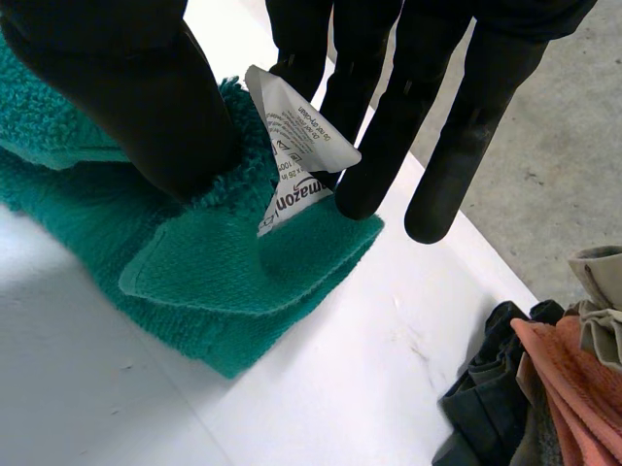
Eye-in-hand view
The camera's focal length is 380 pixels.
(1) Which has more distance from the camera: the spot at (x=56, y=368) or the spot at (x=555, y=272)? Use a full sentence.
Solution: Of the spot at (x=555, y=272) and the spot at (x=56, y=368), the one with the larger depth is the spot at (x=555, y=272).
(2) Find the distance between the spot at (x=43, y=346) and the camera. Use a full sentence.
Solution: The depth of the spot at (x=43, y=346) is 0.124 metres.
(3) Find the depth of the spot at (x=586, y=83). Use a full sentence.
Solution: The range from the camera to the spot at (x=586, y=83) is 0.484 metres.
